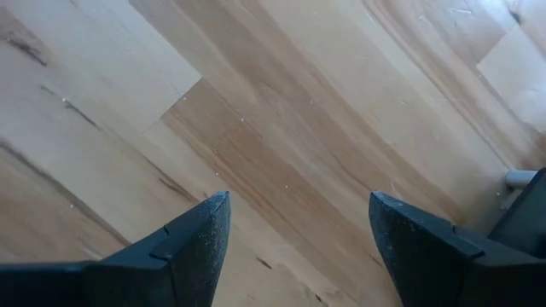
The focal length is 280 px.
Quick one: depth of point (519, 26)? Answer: about 0.185 m
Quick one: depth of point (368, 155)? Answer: about 0.166 m
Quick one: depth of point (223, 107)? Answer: about 0.150 m
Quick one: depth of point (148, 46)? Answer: about 0.143 m
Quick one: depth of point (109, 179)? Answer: about 0.140 m
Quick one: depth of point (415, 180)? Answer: about 0.171 m
